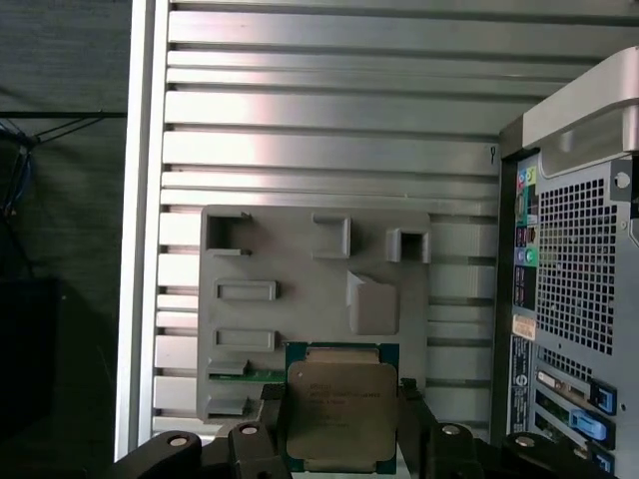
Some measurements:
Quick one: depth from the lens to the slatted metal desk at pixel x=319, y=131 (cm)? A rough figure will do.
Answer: About 39 cm.
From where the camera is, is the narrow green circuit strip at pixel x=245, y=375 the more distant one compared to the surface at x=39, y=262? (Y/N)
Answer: N.
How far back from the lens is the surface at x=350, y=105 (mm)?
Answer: About 385 mm.
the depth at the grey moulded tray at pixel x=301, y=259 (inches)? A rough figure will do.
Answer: About 15 in.
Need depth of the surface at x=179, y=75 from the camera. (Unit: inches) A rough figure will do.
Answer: About 15 in.
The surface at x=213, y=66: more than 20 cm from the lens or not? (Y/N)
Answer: Y.
